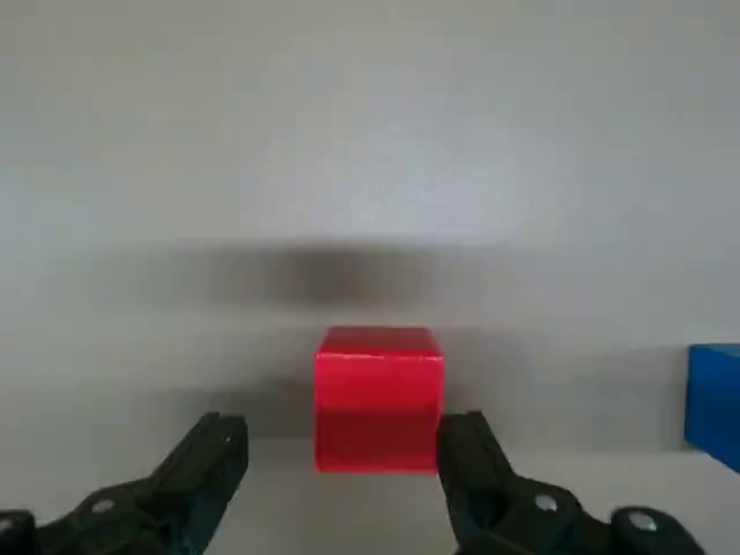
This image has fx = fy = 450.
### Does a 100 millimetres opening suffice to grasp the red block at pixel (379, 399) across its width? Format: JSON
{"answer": true}

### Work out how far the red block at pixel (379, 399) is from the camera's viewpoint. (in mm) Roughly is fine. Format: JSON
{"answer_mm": 169}

